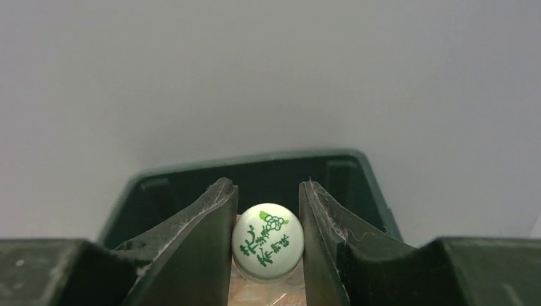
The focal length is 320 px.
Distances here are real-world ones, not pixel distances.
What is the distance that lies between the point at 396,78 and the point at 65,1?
0.376 meters

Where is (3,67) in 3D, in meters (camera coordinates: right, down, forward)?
(-0.297, -0.095, 0.350)

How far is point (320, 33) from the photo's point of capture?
351 millimetres

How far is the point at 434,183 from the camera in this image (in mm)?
487

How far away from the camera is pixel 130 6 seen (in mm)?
325

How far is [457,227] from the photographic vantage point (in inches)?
21.94

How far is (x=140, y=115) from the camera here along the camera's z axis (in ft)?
1.287

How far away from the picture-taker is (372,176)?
0.372 meters

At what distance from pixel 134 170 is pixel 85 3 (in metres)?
0.211

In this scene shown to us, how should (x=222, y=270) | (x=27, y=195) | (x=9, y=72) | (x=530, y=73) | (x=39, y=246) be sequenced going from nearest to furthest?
(x=39, y=246)
(x=222, y=270)
(x=9, y=72)
(x=530, y=73)
(x=27, y=195)

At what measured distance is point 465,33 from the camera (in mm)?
358

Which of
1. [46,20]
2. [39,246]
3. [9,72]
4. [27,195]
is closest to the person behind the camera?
[39,246]

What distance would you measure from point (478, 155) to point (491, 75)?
0.130 metres

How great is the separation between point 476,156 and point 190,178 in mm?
417

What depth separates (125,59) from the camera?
1.164 ft

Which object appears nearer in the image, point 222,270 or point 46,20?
point 222,270

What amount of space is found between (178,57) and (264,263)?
0.990 feet

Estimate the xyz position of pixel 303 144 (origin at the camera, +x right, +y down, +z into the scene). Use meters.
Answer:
(0.045, -0.012, 0.428)

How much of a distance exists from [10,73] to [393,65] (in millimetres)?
441

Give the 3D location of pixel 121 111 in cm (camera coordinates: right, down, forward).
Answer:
(-18.3, -5.1, 38.8)

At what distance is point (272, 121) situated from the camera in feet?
1.337

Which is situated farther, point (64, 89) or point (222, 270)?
point (64, 89)

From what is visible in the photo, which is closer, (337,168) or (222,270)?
(222,270)
